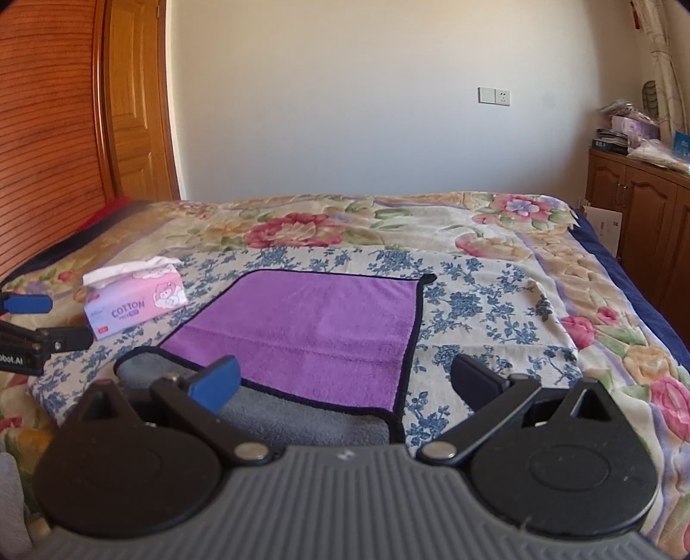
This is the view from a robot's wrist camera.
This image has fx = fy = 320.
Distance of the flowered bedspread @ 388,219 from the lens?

approximately 32 inches

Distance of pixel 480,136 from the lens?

approximately 55 inches

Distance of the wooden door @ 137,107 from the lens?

approximately 54 inches

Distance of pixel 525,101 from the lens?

approximately 49 inches

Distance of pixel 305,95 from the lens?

approximately 59 inches

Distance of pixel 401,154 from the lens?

approximately 61 inches

